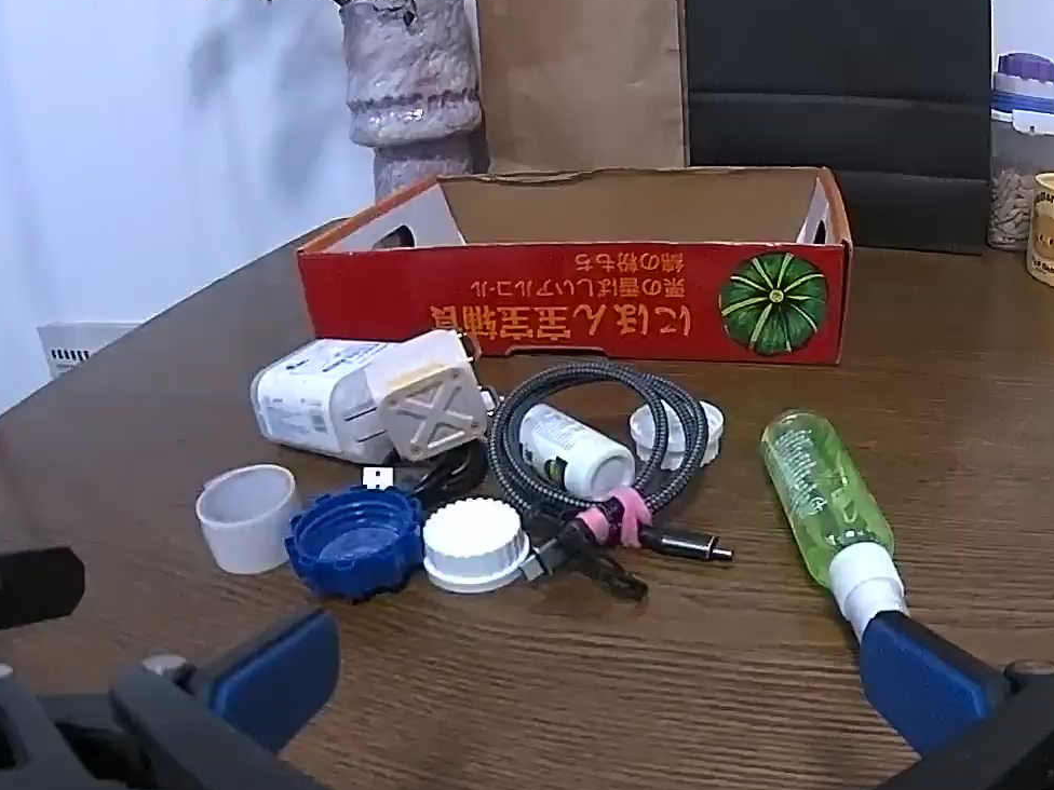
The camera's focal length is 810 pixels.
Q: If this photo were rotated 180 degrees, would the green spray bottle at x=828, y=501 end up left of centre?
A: Yes
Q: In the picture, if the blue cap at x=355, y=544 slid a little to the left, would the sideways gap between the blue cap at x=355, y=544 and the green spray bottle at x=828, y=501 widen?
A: Yes
